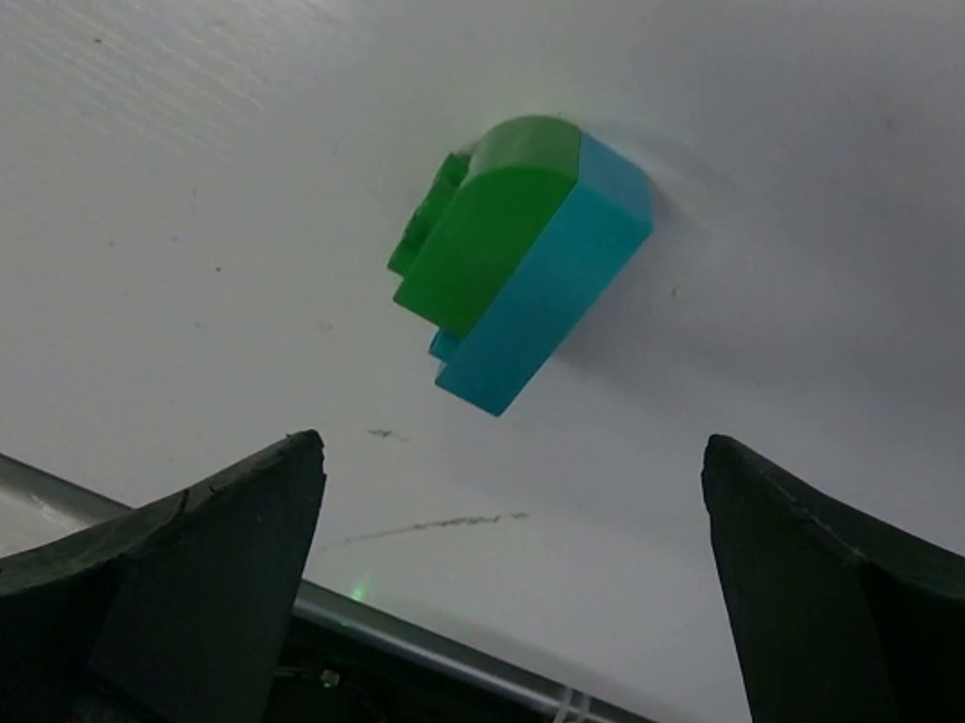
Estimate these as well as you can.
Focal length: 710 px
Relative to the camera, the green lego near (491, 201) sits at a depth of 14 cm.
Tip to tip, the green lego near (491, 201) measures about 5 cm.
